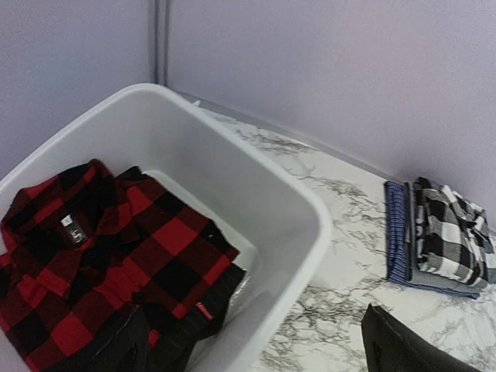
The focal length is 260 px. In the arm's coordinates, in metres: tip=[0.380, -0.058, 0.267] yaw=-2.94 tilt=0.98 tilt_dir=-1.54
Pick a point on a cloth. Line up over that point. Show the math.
Cloth: pixel (102, 244)
Where the gripper would land: (212, 328)
Gap right in the picture ~ -0.134 m
Gap up in the picture ~ 0.080 m
Picture right, in the arm's axes = (cos(yaw), sin(yaw)) = (cos(-2.94), sin(-2.94)) = (-0.980, -0.200)
Picture up, in the arm's axes = (-sin(yaw), cos(yaw)) = (0.200, -0.980)
Move = gap right * picture right + gap up * picture up = -0.134 * (-0.980, -0.200) + 0.080 * (0.200, -0.980) = (0.147, -0.052) m
Target = tip + move = (0.380, -0.058) + (0.147, -0.052) = (0.527, -0.110) m
Length of the move = sqrt(0.147**2 + (-0.052)**2) = 0.156 m
Lined up before moving (within 0.02 m)? 0.156 >= 0.02, so no
